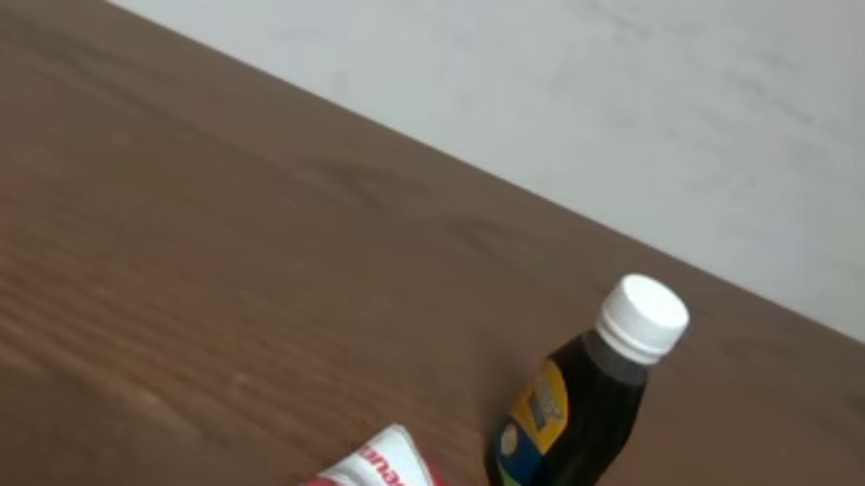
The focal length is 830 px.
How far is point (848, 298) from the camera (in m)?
0.646
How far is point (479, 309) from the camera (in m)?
0.469
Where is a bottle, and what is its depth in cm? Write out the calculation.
Pixel: (568, 426)
Opposite edges: (543, 369), (629, 432)
Size in pixels = √((629 - 543)² + (432 - 369)²) = 107 px
Real size ≈ 4.1 cm
Distance from the camera = focal length · real size / size in pixels = 830 · 4.1 / 107 = 31.8 cm
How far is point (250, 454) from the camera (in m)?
0.318
